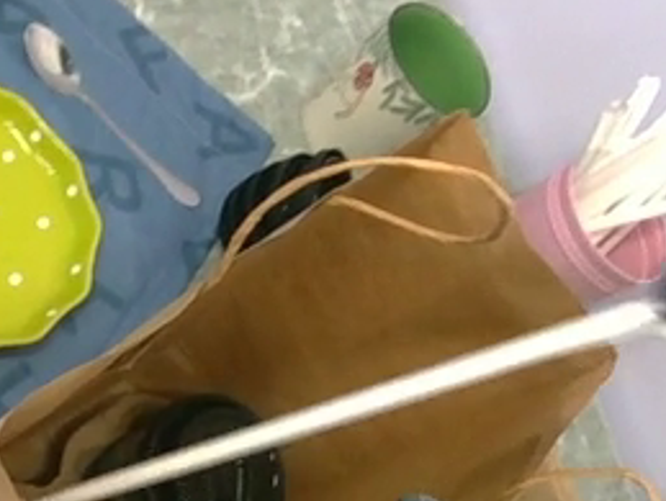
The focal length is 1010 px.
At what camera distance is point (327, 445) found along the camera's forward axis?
0.54 meters

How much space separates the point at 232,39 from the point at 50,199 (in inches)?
10.18

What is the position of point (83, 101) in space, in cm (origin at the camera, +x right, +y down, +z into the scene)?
(-17.8, -10.7, 71.9)

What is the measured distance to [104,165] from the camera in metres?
0.70

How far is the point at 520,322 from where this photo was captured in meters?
0.45

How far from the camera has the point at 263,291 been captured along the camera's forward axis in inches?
20.89

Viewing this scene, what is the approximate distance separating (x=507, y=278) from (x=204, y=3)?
49.4 cm

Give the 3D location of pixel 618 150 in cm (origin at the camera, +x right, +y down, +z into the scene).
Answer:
(20.1, -6.9, 79.0)

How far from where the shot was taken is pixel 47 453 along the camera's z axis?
21.51 inches

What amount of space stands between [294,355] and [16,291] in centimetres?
19.4

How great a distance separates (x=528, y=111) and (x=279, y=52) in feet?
0.94

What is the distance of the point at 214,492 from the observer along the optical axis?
0.51 m

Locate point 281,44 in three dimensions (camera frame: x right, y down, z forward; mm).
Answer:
(-46, -171, 885)

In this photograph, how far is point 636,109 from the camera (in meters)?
0.78

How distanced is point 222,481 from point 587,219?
1.365 ft

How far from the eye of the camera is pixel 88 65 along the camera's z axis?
2.417 feet

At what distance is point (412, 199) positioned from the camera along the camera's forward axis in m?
0.44
